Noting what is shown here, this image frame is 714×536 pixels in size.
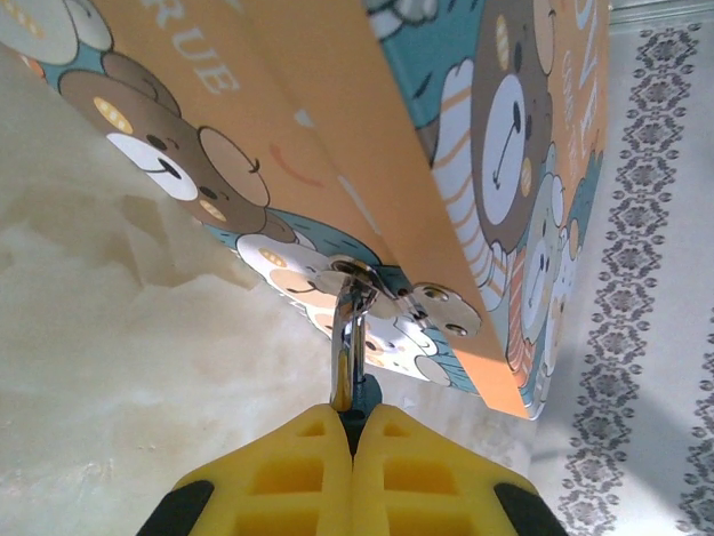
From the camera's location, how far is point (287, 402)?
0.154m

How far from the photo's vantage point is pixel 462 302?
0.080 m

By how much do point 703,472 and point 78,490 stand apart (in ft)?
2.327

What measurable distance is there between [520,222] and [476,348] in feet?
0.093

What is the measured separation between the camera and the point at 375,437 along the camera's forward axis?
0.077m

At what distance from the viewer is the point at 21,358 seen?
0.084 metres

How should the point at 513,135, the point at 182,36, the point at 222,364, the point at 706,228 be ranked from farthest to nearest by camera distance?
the point at 706,228
the point at 222,364
the point at 513,135
the point at 182,36

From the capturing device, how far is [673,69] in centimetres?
63.3

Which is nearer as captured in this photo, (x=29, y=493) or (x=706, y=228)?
(x=29, y=493)

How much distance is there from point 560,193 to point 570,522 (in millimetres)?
674

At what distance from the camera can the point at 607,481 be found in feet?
2.002

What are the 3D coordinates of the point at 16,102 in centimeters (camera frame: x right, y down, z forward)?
(-6.0, -2.9, 7.8)

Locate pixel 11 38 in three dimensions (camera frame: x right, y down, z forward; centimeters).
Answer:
(-5.6, -3.8, 7.2)

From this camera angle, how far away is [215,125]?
6.5cm

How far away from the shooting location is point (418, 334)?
10.8 centimetres

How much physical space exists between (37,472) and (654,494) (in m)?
0.715

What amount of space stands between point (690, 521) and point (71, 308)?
2.417 ft

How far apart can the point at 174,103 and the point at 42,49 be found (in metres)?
0.026

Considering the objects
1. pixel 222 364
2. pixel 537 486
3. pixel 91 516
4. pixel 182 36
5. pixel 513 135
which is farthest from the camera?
pixel 537 486

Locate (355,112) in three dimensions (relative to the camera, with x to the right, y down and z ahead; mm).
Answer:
(0, -17, 50)

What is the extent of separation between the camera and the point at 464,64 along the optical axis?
0.054 m

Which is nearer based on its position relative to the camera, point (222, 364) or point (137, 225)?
point (137, 225)

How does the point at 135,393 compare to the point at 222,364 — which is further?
the point at 222,364
